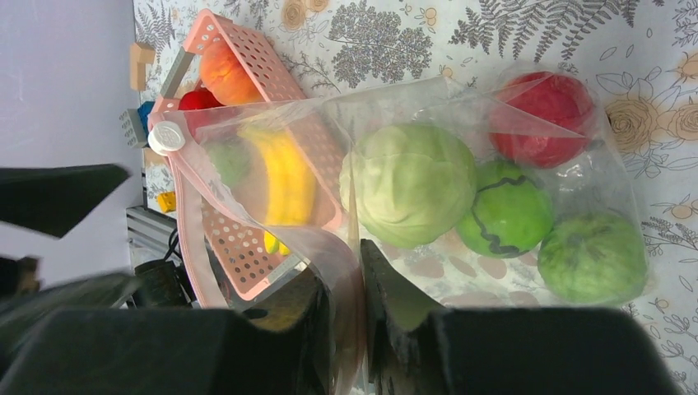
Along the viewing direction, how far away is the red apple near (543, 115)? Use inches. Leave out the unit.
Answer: 10
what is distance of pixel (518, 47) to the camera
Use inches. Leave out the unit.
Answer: 12
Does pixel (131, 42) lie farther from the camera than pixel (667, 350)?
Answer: Yes
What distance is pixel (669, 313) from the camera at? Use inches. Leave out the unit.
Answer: 11
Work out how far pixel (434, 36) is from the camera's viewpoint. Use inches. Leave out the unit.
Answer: 14
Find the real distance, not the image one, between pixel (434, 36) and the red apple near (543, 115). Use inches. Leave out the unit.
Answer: 6
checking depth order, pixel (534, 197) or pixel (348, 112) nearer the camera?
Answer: pixel (534, 197)
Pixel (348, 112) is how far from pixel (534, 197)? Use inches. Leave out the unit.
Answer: 9
